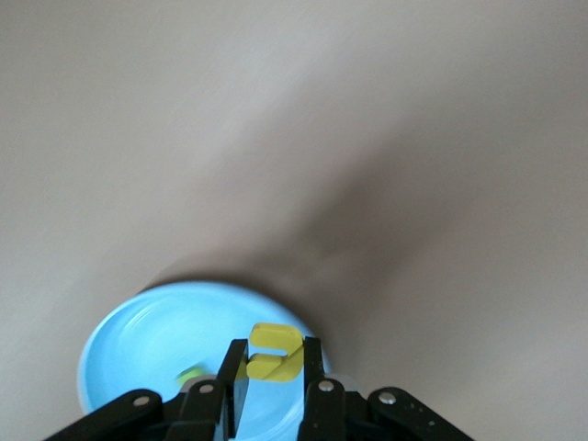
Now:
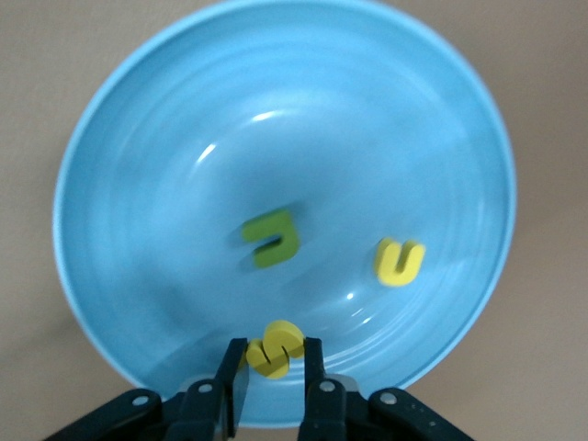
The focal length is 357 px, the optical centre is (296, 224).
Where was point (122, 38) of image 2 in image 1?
[98, 302]
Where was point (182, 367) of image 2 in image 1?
out of view
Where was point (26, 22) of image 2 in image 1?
[60, 305]
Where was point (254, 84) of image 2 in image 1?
[160, 314]
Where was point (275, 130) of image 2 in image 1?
[178, 331]
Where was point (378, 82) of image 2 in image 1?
[222, 304]
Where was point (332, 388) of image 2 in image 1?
on the gripper
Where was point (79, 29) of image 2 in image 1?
[80, 303]
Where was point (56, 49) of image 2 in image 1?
[73, 312]
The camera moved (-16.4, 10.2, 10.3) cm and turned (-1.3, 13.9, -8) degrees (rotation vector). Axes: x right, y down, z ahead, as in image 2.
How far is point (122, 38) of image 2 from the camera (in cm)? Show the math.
In image 1: (98, 302)
Lens distortion: small
With the camera's turn undone = (98, 302) rotated by (1.3, -13.9, 8) degrees = (-45, 268)
Disparity in y = 268 − 38 = 230 px
Pixels from centre = 268 − 224 = 44 px
Depth = (focal length × move down − pixels from centre × move ahead) / disparity = (357 × 10.2 − 44 × 10.3) / 230 = (3641.4 − 453.2) / 230 = 3188.2 / 230 = 13.9 cm
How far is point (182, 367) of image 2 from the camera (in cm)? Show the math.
In image 1: out of view, so can't triangulate
Estimated depth ≈ 17.4 cm
